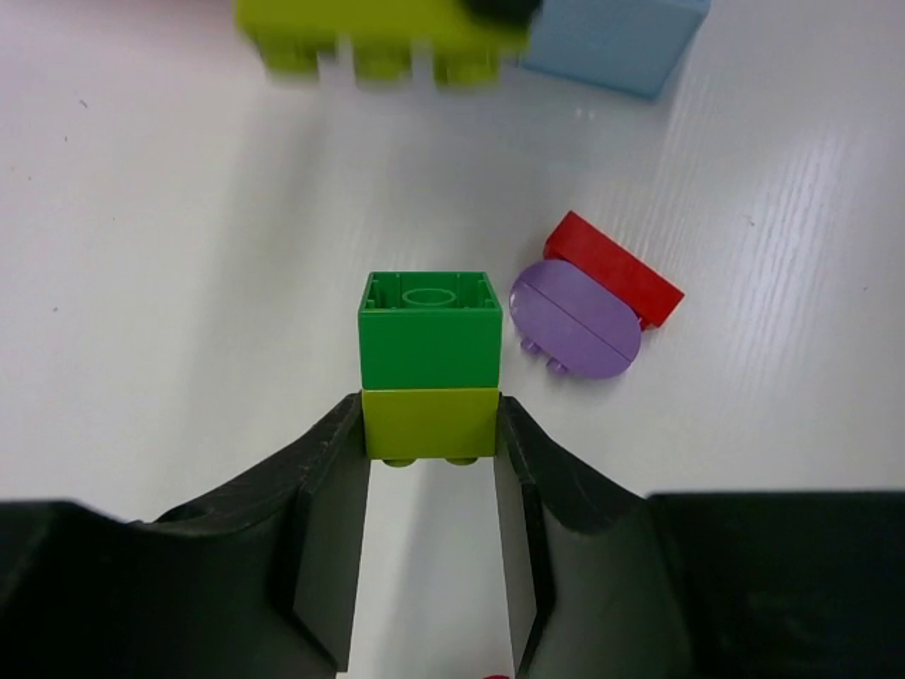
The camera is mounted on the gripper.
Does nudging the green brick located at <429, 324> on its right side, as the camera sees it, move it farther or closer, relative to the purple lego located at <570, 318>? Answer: farther
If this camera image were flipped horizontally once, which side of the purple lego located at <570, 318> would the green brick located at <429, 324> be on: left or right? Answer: right
